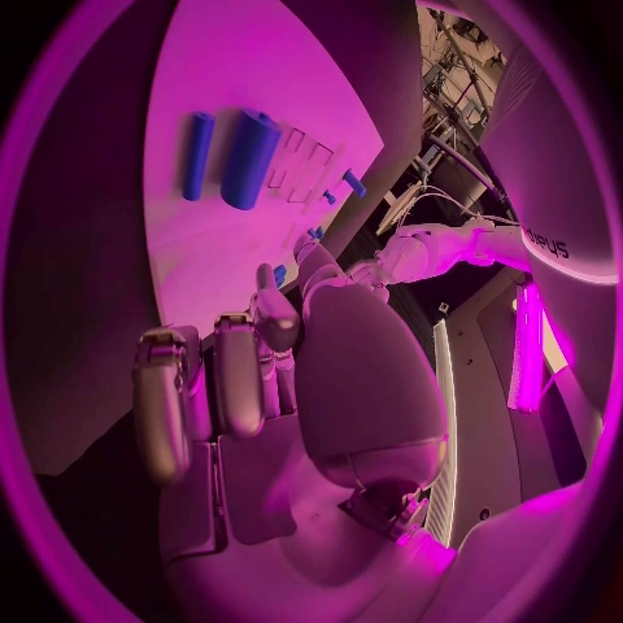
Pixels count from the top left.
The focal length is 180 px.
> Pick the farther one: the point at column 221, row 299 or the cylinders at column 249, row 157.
The point at column 221, row 299
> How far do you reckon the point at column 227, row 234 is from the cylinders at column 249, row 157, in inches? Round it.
4in
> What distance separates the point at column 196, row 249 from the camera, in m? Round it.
0.16m
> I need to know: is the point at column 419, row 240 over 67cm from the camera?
No
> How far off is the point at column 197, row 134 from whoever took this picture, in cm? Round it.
7cm
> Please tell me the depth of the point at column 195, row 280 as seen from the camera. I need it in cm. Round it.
19cm
